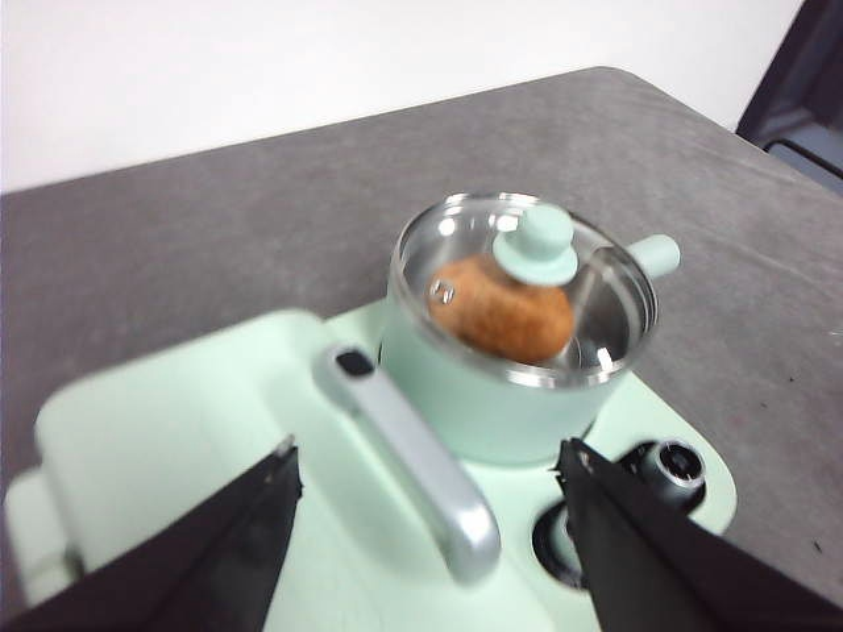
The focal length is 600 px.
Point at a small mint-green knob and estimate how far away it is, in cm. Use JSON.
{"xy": [536, 256], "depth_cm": 32.7}
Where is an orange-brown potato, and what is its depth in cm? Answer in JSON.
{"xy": [510, 319], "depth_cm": 35.1}
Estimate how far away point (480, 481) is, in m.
0.355
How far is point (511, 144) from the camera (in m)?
0.746
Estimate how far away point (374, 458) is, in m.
0.318
